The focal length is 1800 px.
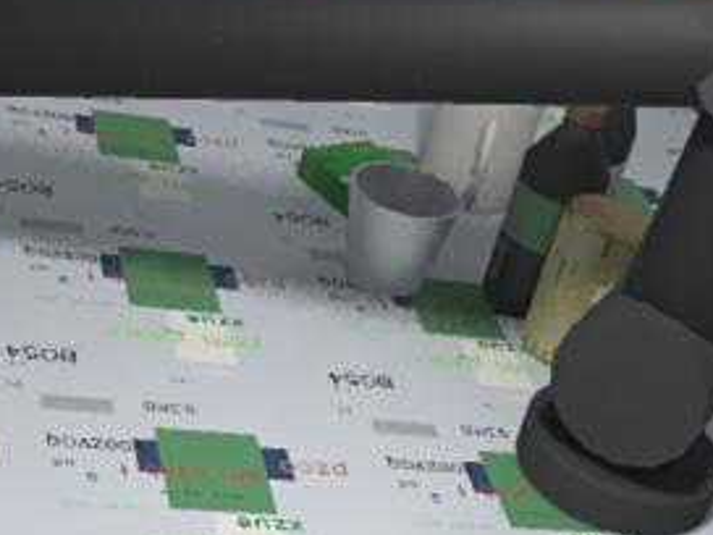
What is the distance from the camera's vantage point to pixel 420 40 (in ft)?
3.527

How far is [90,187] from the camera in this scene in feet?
4.652

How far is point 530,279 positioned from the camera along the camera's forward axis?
4.565 feet

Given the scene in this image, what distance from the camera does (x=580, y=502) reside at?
46.74 inches

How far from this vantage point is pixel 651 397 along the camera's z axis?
1150 mm

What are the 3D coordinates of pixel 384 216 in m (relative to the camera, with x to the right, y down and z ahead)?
(0.021, -0.038, 1.345)

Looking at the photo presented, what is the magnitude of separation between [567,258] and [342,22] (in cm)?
32.2

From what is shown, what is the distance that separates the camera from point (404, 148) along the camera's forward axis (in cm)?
162.8

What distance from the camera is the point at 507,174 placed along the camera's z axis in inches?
60.46

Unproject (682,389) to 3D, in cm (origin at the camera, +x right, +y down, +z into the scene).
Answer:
(20.6, 7.7, 113.8)

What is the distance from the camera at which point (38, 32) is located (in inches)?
43.50
